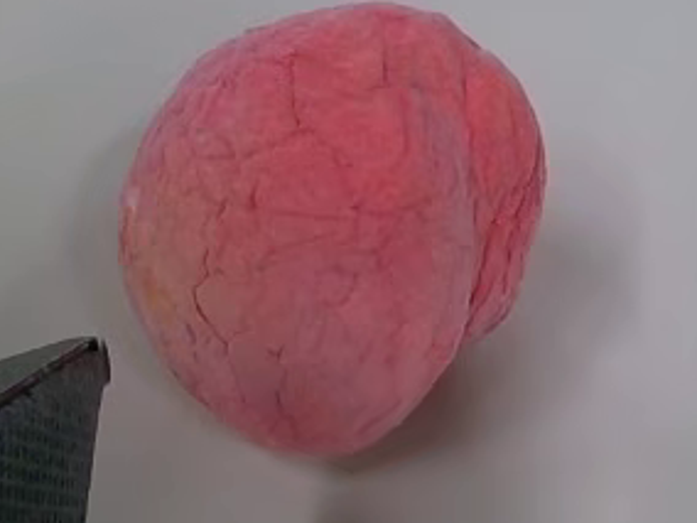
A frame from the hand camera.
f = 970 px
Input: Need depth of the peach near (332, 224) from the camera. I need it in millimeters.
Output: Approximately 123 mm
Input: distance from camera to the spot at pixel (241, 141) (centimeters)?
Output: Approximately 13 cm
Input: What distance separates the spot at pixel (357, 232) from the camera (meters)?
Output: Approximately 0.12 m
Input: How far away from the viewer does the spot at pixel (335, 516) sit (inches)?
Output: Approximately 6 in
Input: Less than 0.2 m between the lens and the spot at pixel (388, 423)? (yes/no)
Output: Yes
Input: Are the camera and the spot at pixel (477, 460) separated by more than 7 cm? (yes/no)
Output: Yes
